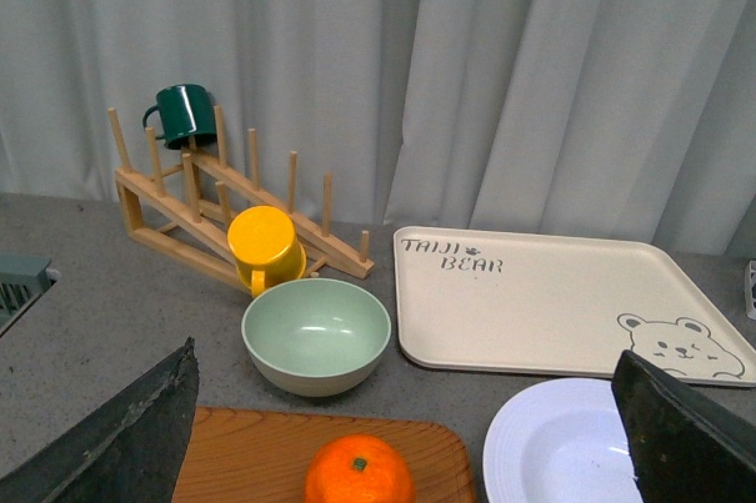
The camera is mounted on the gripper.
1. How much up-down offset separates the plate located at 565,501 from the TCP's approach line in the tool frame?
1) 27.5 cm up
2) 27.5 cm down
2
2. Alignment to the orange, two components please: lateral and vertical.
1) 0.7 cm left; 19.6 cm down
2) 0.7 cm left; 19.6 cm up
1
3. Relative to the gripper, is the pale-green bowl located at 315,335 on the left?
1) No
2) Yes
2
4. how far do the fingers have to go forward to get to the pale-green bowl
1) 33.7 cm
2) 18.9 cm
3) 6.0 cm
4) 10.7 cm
1
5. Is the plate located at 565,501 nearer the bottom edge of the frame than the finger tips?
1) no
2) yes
2
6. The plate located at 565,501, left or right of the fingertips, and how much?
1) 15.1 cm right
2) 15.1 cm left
1
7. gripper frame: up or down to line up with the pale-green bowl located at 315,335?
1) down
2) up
1
